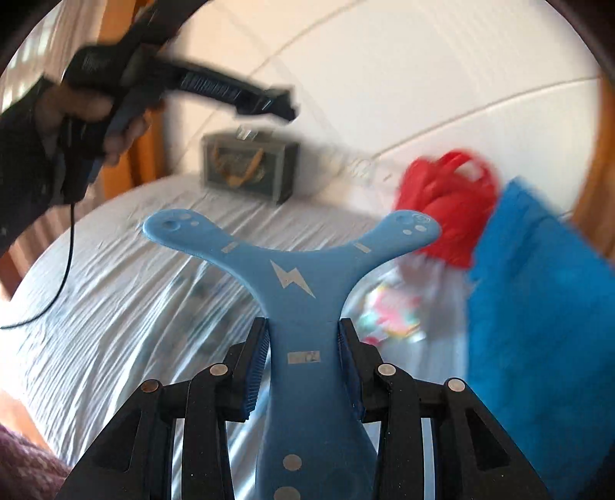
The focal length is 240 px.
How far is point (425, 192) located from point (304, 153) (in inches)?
14.17

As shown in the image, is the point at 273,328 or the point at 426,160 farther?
the point at 426,160

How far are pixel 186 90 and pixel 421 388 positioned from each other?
0.228 metres

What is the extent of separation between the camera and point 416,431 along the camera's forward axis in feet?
0.152

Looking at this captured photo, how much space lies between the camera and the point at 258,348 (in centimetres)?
9.4

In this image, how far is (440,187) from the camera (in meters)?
0.440

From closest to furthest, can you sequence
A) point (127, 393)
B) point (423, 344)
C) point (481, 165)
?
point (127, 393)
point (423, 344)
point (481, 165)

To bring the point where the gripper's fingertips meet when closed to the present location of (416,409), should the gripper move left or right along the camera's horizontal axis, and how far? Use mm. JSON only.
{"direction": "right", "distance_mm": 32}

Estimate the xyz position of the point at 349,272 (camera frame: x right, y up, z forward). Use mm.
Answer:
(27, -6, 137)

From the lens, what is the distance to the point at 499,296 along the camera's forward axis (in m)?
0.258

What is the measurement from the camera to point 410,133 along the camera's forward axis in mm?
514

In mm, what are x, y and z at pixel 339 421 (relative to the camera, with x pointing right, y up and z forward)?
(16, -70, 86)

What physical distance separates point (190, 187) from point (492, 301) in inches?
32.28

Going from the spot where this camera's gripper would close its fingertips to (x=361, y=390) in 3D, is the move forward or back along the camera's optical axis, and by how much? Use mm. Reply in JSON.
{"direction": "back", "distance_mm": 59}

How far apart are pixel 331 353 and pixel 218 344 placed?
9.77 inches

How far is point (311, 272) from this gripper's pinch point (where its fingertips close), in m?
0.031

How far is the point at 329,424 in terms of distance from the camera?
0.278ft

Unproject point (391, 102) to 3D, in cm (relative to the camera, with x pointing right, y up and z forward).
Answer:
(23.0, 41.2, 48.2)

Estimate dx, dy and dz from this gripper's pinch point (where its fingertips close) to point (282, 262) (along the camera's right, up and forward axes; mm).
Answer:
(-13, 36, 9)

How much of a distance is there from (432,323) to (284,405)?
1.289 feet

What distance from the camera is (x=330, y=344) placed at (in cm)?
11.0

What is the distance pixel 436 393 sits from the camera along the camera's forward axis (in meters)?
0.065

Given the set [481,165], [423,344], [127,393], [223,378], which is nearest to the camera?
[223,378]

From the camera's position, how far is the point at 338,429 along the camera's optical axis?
0.083 m

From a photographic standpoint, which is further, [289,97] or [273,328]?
[289,97]

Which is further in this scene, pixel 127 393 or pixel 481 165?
pixel 481 165

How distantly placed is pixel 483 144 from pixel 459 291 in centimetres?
40.8
